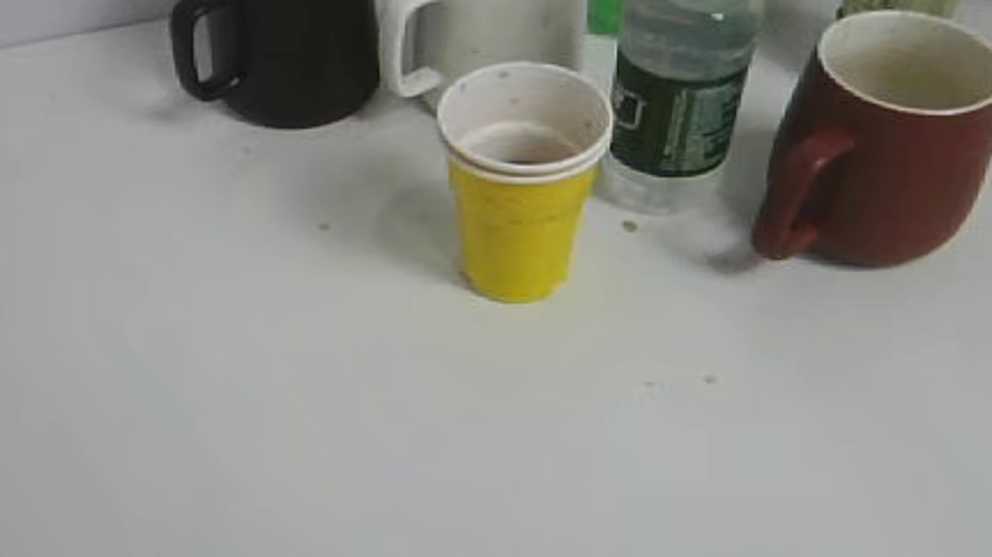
What horizontal direction, left or right, takes the yellow cup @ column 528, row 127 to the bottle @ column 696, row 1 in this picture?

right

Is the yellow cup too broad to fit between fingers with a 4 centimetres opening? Yes or no?

yes

For moving the yellow cup to the bottle, state the direction in the image: up or down.

up

